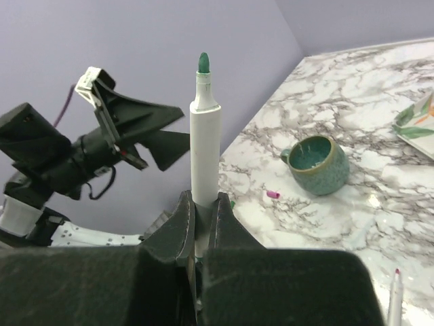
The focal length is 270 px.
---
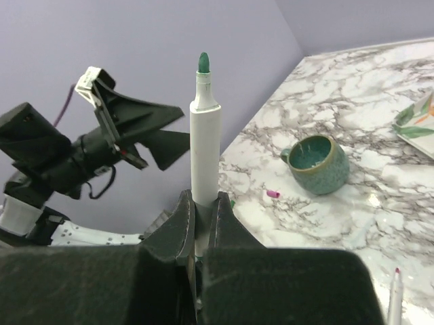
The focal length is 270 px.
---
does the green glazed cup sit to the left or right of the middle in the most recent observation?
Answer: right
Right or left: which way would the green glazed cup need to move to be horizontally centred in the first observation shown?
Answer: left
